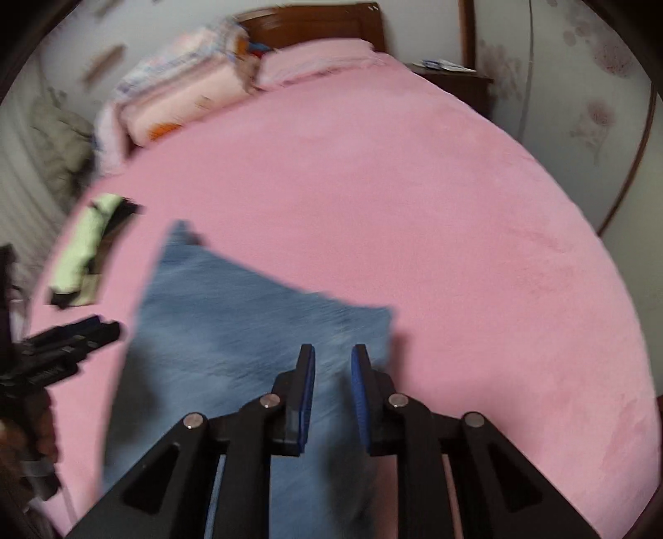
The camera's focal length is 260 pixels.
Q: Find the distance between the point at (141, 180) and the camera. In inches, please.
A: 22.9 in
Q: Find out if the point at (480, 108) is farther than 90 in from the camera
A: nope
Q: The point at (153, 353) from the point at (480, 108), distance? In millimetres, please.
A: 1730 mm
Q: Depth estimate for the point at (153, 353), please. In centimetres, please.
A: 18.0 cm
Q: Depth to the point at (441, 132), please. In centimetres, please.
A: 38.8 cm
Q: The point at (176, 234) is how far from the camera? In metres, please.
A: 0.270 m
